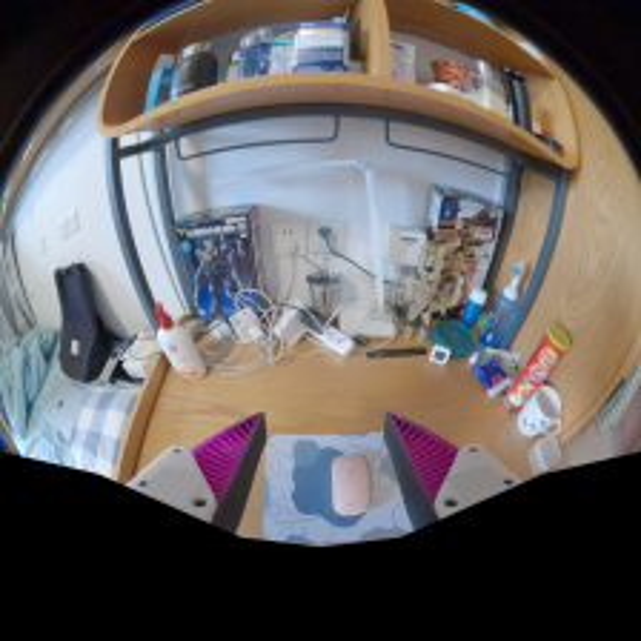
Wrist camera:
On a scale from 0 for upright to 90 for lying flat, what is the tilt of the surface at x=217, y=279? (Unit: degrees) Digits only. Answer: 1
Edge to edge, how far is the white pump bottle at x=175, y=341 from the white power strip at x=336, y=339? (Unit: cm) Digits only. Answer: 27.0
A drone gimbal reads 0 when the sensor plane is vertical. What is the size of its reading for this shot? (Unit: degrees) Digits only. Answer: 41
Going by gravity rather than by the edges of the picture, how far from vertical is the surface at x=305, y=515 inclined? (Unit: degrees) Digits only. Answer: 89
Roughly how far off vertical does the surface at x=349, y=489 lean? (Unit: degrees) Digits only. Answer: 81
